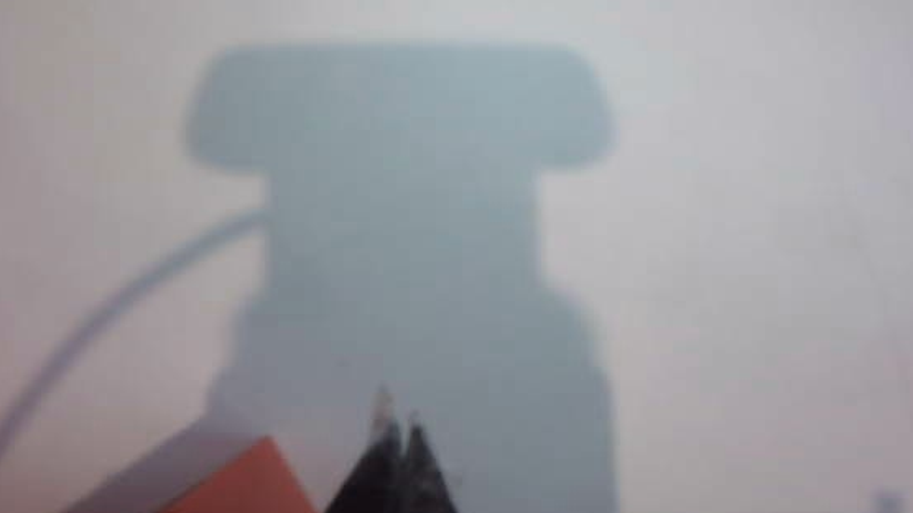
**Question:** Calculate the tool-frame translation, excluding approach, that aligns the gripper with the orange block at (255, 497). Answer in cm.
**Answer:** left 2.9 centimetres; down 3.8 centimetres

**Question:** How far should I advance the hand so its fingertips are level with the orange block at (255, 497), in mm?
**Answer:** 18 millimetres

